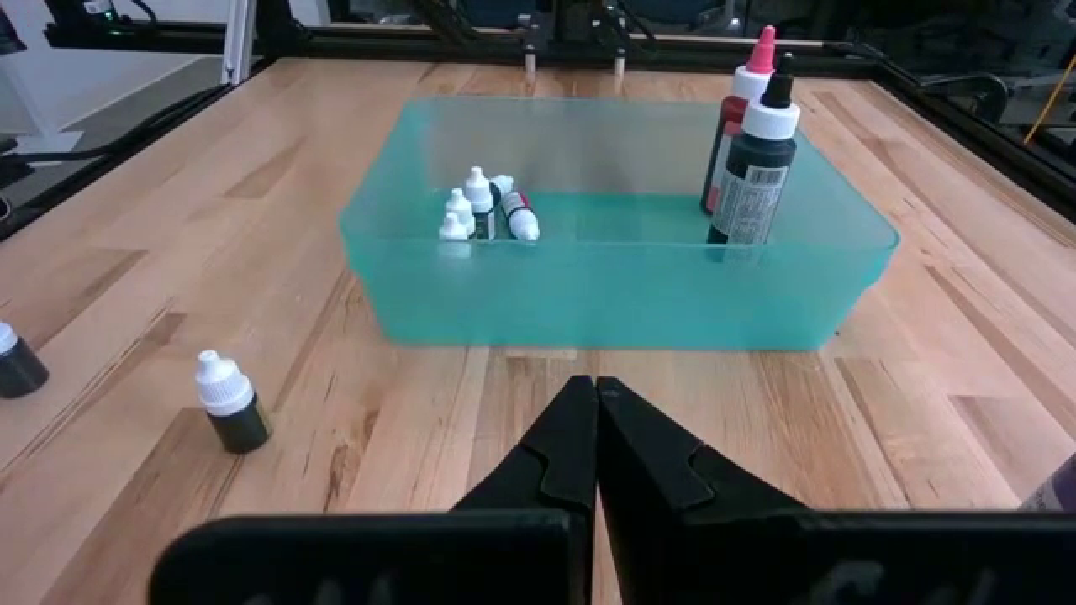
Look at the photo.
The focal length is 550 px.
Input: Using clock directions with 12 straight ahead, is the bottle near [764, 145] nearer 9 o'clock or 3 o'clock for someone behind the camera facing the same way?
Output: 3 o'clock
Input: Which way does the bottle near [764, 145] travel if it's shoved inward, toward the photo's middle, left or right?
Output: left
